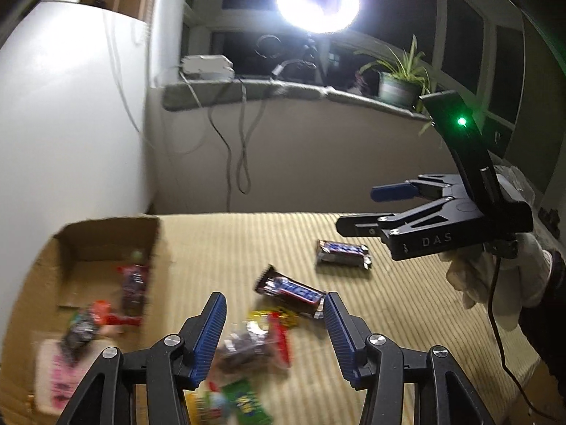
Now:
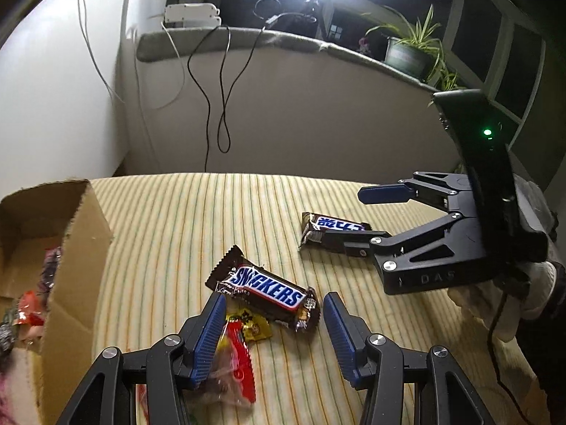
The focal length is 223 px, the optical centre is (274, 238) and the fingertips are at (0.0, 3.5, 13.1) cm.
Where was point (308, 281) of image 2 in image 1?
[321, 287]
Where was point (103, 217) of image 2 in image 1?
[168, 246]
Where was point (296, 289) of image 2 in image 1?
[314, 291]
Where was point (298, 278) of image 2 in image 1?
[315, 285]
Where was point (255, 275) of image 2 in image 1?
[286, 283]
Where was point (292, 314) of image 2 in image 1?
[312, 307]
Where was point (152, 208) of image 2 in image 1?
[202, 240]
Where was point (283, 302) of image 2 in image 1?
[306, 299]
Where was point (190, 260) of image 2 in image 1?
[237, 276]
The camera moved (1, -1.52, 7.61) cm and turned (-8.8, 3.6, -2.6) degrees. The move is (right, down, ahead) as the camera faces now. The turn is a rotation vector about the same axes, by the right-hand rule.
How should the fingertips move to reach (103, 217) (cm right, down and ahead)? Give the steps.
Match in image 1: (168, 246)
Lens distortion: too large to triangulate
Estimated depth ≈ 14.9 cm
Right of the camera ≈ -14.7 cm
Down from the camera ≈ -1.8 cm
Offset = (right, down, depth) − fingertips = (-14.7, -1.8, 14.9) − (0.0, 3.5, 13.1) = (-14.7, -5.3, 1.8) cm
Between the fingers? no
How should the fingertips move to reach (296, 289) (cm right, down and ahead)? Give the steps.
Match in image 1: (314, 291)
Lens distortion: small
With the camera's turn undone = (314, 291) rotated by (8.8, -3.6, 2.6) degrees = (297, 257)
Parallax in y = 257 − 289 = -32 px
Pixels from centre = 257 − 238 = 19 px
Depth = (focal length × move down − pixels from centre × move ahead) / parallax = (223 × (-1.52) − 19 × 7.61) / (-32) = (-338.96 − 144.59) / (-32) = -483.55 / (-32) = 15.1 cm
Right of the camera = (x − centre x) × depth / focal length = (296 − 274) × 15.1 / 223 = 1.5 cm
Down from the camera = (y − centre y) × depth / focal length = (289 − 238) × 15.1 / 223 = 3.5 cm
Offset = (right, down, depth) − fingertips = (1.5, 3.5, 15.1) − (0.0, 3.5, 13.1) = (1.5, 0.0, 2.0) cm
Between the fingers? no
